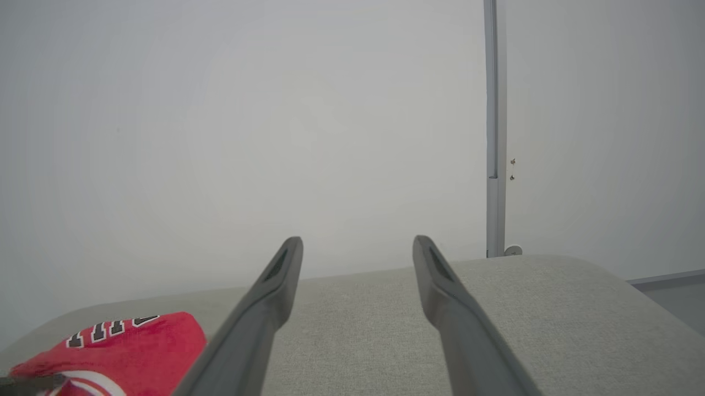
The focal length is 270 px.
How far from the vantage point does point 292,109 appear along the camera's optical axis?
55.7 centimetres

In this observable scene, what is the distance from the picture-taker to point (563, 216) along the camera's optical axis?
0.657 meters

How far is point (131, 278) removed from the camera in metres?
0.679

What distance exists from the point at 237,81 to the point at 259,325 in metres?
0.578

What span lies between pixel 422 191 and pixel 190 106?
20.55 inches

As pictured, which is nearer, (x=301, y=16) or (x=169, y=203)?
(x=301, y=16)

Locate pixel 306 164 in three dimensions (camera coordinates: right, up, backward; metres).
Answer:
(-0.097, 0.071, -0.589)

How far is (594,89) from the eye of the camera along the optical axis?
22.23 inches

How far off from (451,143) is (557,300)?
1.108 ft

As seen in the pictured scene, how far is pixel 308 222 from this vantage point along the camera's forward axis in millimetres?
630

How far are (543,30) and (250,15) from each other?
0.579 meters

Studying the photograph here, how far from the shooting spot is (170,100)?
554 millimetres

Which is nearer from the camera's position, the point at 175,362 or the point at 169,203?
the point at 175,362

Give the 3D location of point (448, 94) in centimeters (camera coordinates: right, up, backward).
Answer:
(19.4, 20.6, -54.6)

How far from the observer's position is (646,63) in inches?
21.61

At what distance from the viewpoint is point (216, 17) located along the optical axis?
513mm

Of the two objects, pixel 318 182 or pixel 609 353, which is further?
pixel 318 182

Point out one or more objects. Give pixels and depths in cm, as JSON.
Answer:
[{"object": "garment", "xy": [116, 346], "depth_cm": 27.3}]
